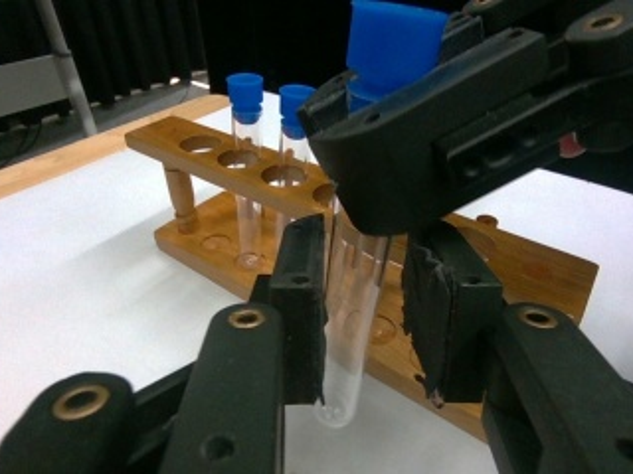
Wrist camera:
Between the spot at pixel 86,218 and the spot at pixel 177,305, which is nearer the lens? Tell me briefly.
=> the spot at pixel 177,305
Between the spot at pixel 420,392 and the spot at pixel 281,342, which is nearer the lens? Tell me briefly.
=> the spot at pixel 281,342
Between the spot at pixel 307,241 and the spot at pixel 584,54, which is nearer the lens? Tell me briefly.
=> the spot at pixel 584,54
